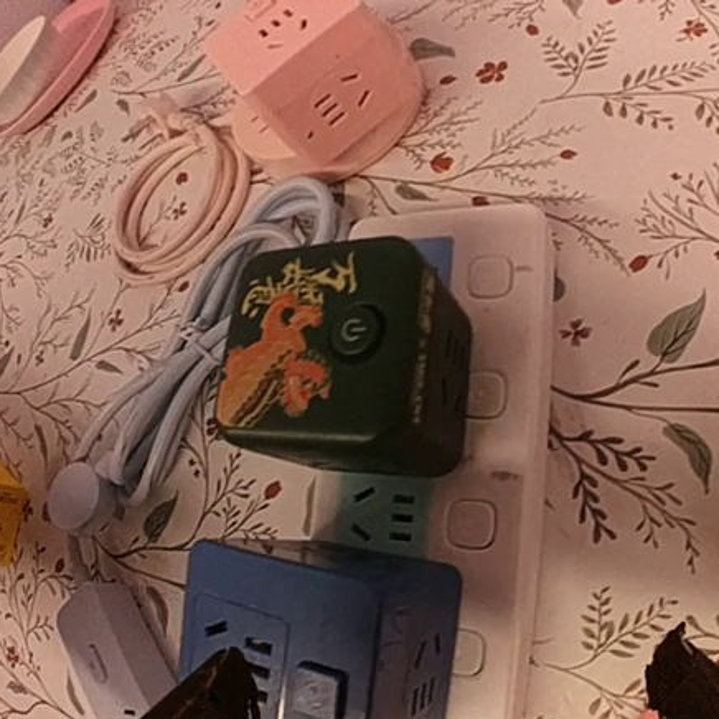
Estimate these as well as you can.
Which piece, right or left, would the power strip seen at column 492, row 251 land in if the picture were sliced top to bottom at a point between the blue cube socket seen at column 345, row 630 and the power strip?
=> Right.
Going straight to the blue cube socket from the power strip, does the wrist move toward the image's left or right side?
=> Left.
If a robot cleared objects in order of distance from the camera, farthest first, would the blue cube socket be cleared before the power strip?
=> No.
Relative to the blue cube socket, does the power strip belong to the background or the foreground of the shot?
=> The background.
